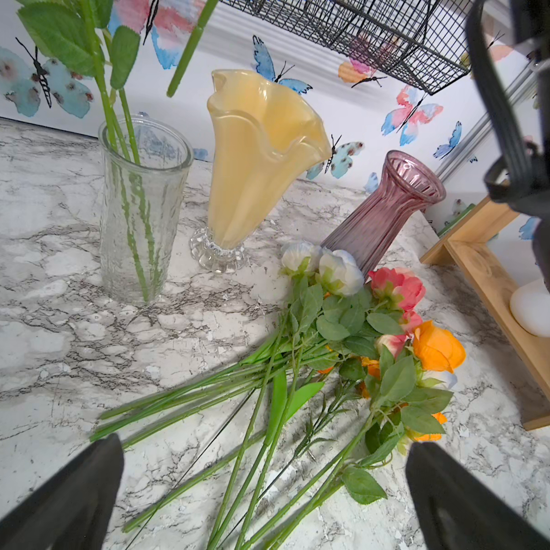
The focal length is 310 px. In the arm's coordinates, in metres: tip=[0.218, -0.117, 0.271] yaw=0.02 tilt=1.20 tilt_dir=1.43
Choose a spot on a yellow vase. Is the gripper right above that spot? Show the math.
Yellow vase: pixel (257, 157)
Where the gripper would land: (153, 523)
Gap right in the image ≈ 0.017 m
Gap up in the image ≈ 0.262 m
Image right, in the arm's axes = (cos(yaw), sin(yaw)) = (cos(0.02), sin(0.02)) = (1.000, 0.020)
Image up, in the arm's axes = (-sin(yaw), cos(yaw)) = (-0.020, 1.000)
Move = gap right × image right + gap up × image up = 0.017 × (1.000, 0.020) + 0.262 × (-0.020, 1.000) = (0.012, 0.262) m
New position = tip + move = (0.218, -0.117) + (0.012, 0.262) = (0.230, 0.145) m
Distance to move = √(0.012² + 0.262²) = 0.262 m
Lined up (within 0.02 m)? 0.262 ≥ 0.02, so no
